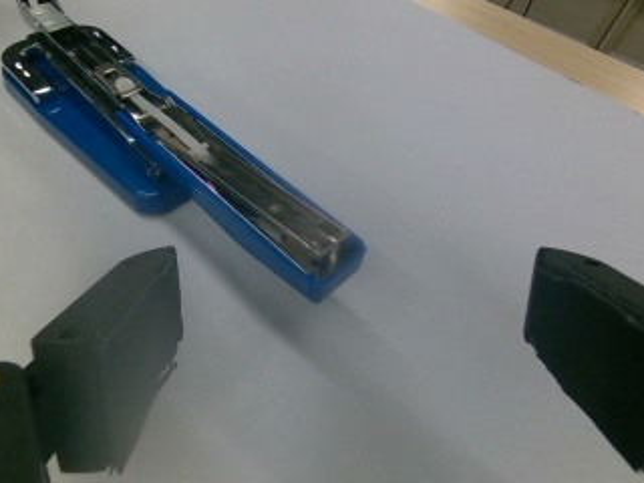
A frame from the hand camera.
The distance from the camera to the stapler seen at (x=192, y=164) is 161 mm.
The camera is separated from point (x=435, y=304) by 172 mm.
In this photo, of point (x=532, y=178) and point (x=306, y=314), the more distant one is point (x=532, y=178).
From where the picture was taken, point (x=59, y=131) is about 194 mm away.
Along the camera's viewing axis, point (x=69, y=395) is 62 mm out.
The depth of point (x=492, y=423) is 147 mm.
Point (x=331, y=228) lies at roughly 138 mm from the camera.
